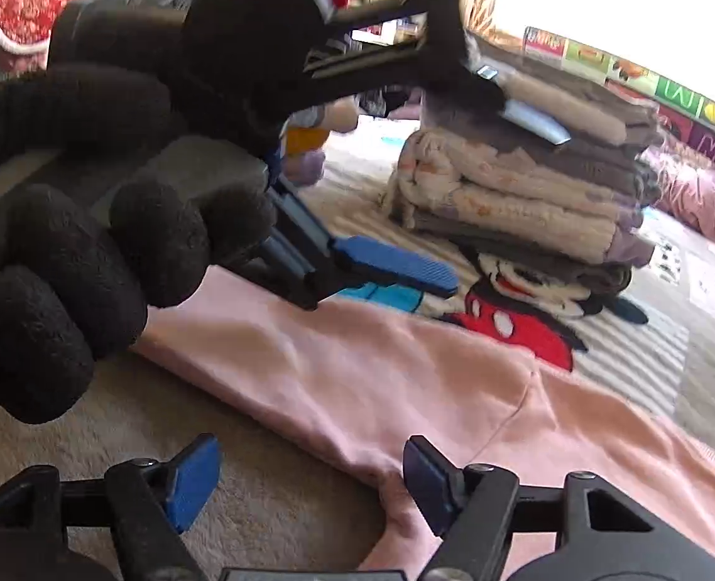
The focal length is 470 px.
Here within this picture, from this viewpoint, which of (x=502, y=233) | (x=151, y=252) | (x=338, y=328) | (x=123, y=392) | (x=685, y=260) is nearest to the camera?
(x=151, y=252)

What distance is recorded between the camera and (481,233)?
40.1 centimetres

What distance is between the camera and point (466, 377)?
0.22m

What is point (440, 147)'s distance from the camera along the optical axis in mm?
376

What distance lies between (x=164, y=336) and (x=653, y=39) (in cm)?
183.1

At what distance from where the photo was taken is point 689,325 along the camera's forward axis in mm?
396

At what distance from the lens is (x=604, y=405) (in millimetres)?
220

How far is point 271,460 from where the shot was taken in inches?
6.44

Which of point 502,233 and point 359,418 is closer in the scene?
point 359,418

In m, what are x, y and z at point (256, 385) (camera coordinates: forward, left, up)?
(0.187, 0.042, -0.039)

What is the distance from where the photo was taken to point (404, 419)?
18.9cm

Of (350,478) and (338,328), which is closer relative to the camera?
(350,478)

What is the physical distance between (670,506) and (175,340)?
252mm

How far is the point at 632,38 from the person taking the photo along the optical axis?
1303 mm

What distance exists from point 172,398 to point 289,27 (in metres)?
0.14

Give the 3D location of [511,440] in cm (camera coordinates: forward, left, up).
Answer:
(19.0, -6.9, -6.4)

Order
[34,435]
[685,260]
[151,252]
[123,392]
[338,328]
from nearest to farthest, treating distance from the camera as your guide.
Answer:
[151,252]
[34,435]
[123,392]
[338,328]
[685,260]

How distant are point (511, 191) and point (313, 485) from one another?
309 millimetres

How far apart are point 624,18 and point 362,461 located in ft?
6.05

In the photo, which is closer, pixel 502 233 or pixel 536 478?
pixel 536 478

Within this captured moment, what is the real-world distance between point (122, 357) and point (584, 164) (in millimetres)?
387

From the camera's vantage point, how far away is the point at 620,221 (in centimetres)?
36.9

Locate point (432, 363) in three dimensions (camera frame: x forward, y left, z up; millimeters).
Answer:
(220, -36, -34)
